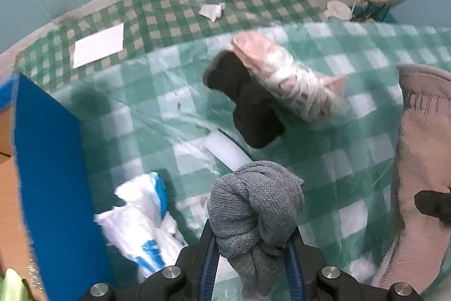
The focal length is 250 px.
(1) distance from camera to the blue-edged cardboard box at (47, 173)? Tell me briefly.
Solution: The range from the camera to the blue-edged cardboard box at (47, 173) is 143 mm.
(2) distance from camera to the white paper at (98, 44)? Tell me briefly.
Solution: The range from the camera to the white paper at (98, 44) is 613 mm.
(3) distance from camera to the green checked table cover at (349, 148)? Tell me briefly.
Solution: The range from the camera to the green checked table cover at (349, 148) is 255 mm.
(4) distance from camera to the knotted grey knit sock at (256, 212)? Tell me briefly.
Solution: The range from the camera to the knotted grey knit sock at (256, 212) is 101 mm.
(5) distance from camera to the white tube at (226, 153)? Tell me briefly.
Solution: The range from the camera to the white tube at (226, 153) is 227 mm.
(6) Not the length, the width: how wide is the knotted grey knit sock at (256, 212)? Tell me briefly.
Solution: The true width of the knotted grey knit sock at (256, 212) is 37 mm.
